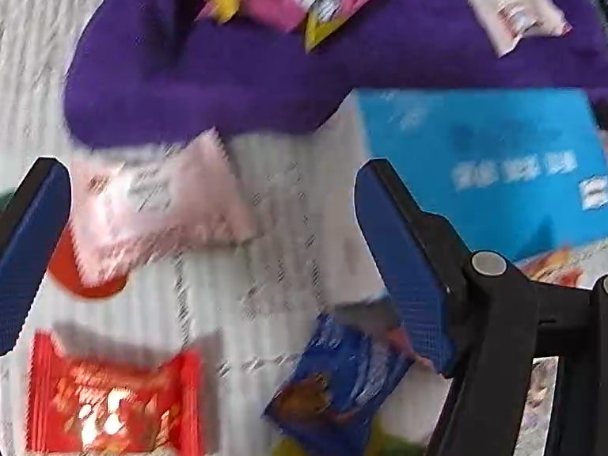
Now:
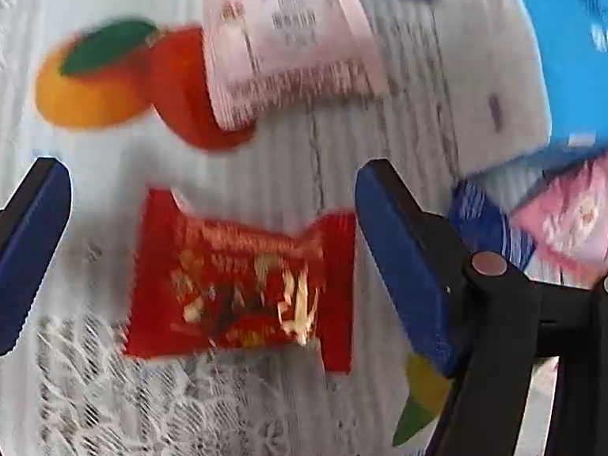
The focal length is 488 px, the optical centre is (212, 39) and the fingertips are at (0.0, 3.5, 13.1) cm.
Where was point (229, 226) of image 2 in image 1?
[92, 364]
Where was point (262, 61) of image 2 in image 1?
[122, 228]
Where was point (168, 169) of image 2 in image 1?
[55, 314]
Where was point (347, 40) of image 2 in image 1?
[204, 199]
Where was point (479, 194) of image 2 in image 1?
[339, 326]
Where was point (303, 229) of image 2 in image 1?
[157, 366]
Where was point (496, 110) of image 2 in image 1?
[349, 254]
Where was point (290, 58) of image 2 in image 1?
[148, 223]
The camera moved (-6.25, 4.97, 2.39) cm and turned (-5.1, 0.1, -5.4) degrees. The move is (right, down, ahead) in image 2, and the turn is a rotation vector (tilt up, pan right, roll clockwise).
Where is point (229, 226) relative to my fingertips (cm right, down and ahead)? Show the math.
In image 1: (92, 364)
Lens distortion: too large to triangulate
Depth ≈ 14.0 cm
Right of the camera ≈ 0.5 cm
Down from the camera ≈ 5.6 cm
Offset = (right, down, depth) - fingertips = (0.5, 5.6, 14.0) - (0.0, 3.5, 13.1) = (0.5, 2.1, 0.9) cm
Would the fingertips close on that exact spot? no
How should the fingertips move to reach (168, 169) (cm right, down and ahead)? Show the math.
In image 1: (55, 314)
Lens distortion: too large to triangulate
Depth ≈ 16.3 cm
Right of the camera ≈ -1.5 cm
Down from the camera ≈ 4.5 cm
Offset = (right, down, depth) - fingertips = (-1.5, 4.5, 16.3) - (0.0, 3.5, 13.1) = (-1.5, 1.0, 3.2) cm
Would the fingertips close on that exact spot? no
